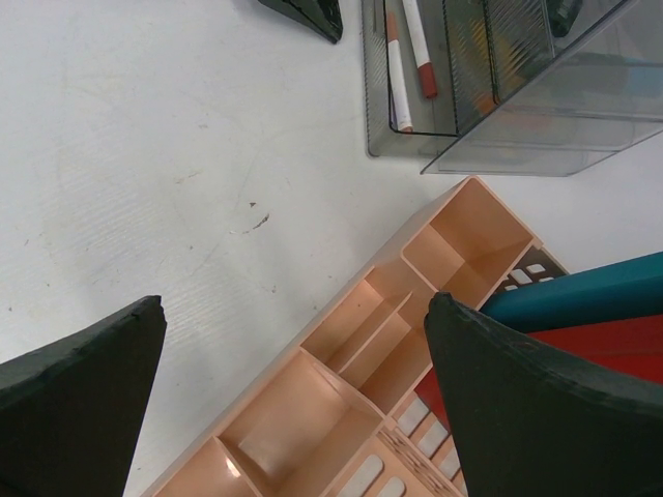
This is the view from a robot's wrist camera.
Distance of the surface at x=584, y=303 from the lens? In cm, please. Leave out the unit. 23.1
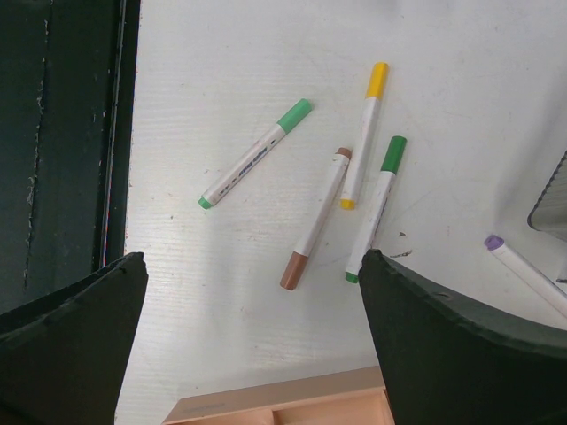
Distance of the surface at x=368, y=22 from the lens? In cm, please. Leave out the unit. 32.9
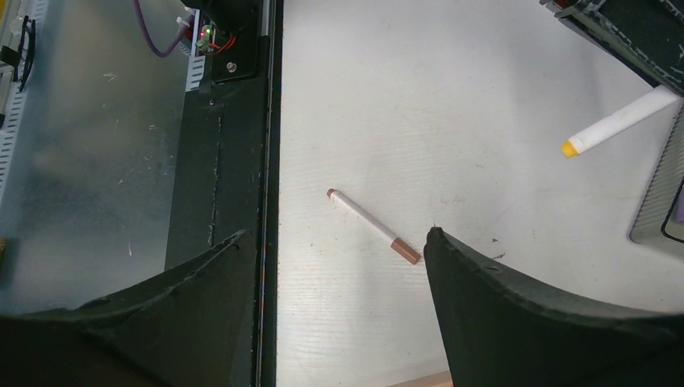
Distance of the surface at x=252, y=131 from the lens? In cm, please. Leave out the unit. 45.0
